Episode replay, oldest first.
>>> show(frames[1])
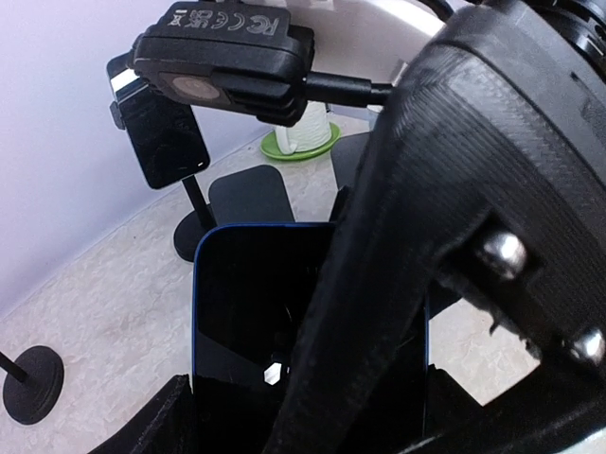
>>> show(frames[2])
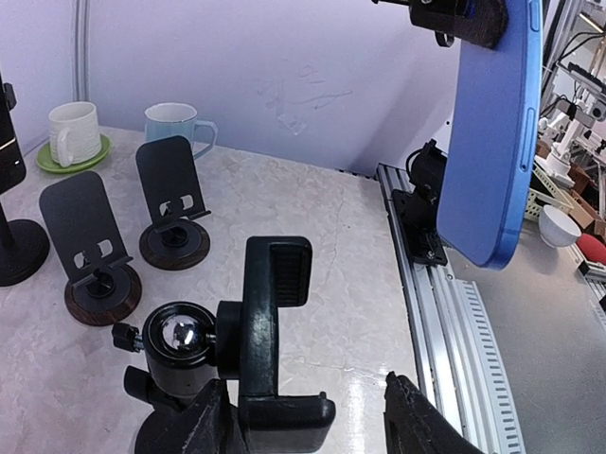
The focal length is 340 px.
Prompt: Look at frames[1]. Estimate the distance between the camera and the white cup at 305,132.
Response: 548 mm

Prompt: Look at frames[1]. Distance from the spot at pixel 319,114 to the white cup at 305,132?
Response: 42 mm

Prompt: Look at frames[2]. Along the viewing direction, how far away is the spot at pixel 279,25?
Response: 565 mm

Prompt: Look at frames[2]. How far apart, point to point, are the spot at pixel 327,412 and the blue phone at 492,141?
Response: 97 mm

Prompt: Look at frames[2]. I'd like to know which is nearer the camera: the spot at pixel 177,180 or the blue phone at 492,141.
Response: the blue phone at 492,141

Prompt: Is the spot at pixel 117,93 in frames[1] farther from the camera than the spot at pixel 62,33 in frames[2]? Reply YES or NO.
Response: NO

